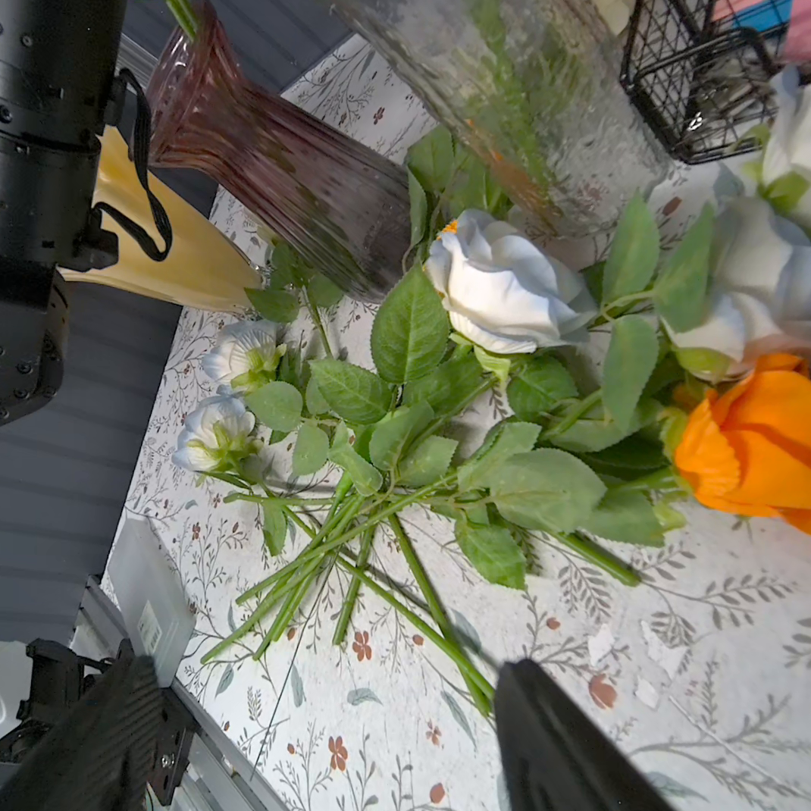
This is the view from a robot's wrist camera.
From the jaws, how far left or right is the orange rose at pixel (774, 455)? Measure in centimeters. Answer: right by 14.5 centimeters
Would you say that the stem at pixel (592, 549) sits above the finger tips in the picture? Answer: yes
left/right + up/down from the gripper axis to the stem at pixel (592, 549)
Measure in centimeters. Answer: right by 12.4 centimeters, then down by 8.4 centimeters
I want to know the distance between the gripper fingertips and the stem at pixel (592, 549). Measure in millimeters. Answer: about 196 millimeters
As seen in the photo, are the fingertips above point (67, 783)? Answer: yes
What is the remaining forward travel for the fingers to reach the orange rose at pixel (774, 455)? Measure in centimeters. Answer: about 8.0 centimeters
